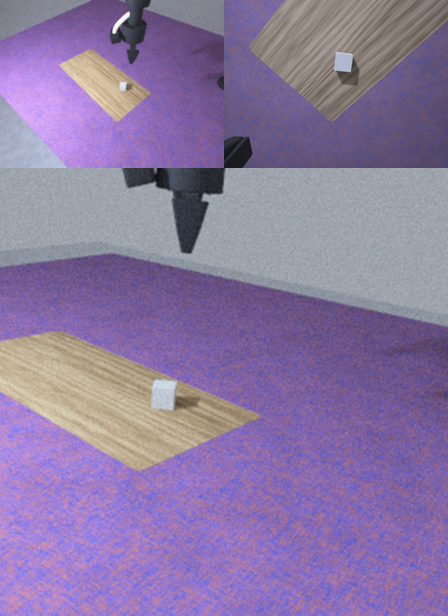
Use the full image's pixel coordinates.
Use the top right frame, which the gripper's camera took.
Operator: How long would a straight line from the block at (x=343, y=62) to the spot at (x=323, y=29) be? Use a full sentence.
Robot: Between the block at (x=343, y=62) and the spot at (x=323, y=29), the distance is 0.070 meters.
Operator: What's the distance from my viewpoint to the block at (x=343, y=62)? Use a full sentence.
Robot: In this image, the depth of the block at (x=343, y=62) is roughly 0.240 meters.
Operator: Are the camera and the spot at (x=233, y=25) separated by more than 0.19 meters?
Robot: Yes
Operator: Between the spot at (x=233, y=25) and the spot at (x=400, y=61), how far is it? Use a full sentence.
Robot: The segment joining the spot at (x=400, y=61) and the spot at (x=233, y=25) has a length of 0.305 meters.
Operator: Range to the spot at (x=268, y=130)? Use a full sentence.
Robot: The distance between the lens and the spot at (x=268, y=130) is 0.314 meters.
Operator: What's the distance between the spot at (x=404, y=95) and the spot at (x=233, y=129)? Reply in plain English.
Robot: Straight-line distance, the spot at (x=404, y=95) to the spot at (x=233, y=129): 0.367 meters.
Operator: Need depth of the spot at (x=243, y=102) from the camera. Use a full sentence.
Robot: The distance from the camera to the spot at (x=243, y=102) is 0.297 meters.
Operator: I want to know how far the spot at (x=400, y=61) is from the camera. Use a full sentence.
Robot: The spot at (x=400, y=61) has a depth from the camera of 0.267 meters.
